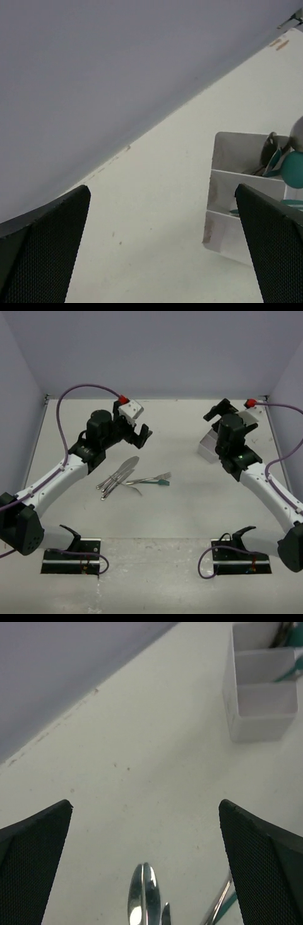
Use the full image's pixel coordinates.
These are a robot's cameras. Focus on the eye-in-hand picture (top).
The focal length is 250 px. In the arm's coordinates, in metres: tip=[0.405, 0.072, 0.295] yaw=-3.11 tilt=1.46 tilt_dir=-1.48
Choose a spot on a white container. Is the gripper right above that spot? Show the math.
White container: pixel (224, 182)
Spot straight below the gripper: (259, 258)
Gap right in the image ≈ -0.012 m
Gap up in the image ≈ 0.086 m
Image right, in the arm's axes = (cos(yaw), sin(yaw)) = (cos(-3.11), sin(-3.11)) = (-1.000, -0.032)
Image up, in the arm's axes = (-sin(yaw), cos(yaw)) = (0.032, -1.000)
Move = gap right · image right + gap up · image up = -0.012 · (-1.000, -0.032) + 0.086 · (0.032, -1.000) = (0.015, -0.086) m
Goal = tip + move = (0.405, 0.072) + (0.015, -0.086) = (0.420, -0.014) m
Distance to move = √(0.015² + (-0.086)²) = 0.087 m
Lined up (within 0.02 m)? 0.087 ≥ 0.02, so no
